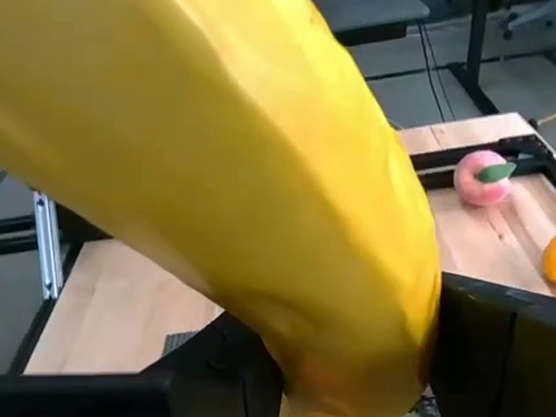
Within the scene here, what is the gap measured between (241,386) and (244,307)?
15 mm

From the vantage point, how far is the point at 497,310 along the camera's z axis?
0.211 feet

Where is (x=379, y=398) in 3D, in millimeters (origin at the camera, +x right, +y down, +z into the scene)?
(21, 40, 86)

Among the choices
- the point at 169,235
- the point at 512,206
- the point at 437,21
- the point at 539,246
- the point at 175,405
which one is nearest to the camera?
the point at 175,405

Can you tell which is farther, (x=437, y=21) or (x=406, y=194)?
(x=437, y=21)

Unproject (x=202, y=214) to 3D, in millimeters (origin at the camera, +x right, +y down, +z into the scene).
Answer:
(-11, 1, 61)

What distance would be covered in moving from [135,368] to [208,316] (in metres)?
0.098

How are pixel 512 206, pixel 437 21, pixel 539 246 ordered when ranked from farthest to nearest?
pixel 437 21, pixel 512 206, pixel 539 246

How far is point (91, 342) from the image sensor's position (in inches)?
20.85

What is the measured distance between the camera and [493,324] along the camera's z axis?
67 millimetres

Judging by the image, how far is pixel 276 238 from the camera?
6.3 centimetres

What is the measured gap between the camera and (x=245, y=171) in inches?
2.27

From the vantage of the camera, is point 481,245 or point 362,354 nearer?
point 362,354

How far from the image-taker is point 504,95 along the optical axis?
241.2 centimetres

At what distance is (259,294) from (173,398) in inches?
1.21

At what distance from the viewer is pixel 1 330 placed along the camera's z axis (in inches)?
67.24

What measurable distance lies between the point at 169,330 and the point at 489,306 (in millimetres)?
501

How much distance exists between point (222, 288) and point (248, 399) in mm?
18

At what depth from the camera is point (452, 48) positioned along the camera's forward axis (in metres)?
3.001

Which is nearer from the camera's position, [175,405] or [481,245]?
[175,405]

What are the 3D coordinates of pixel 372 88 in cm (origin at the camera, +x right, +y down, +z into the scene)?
(62.9, -79.2, 273.7)

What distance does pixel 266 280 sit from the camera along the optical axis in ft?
0.221

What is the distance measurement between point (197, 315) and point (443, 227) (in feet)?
1.140
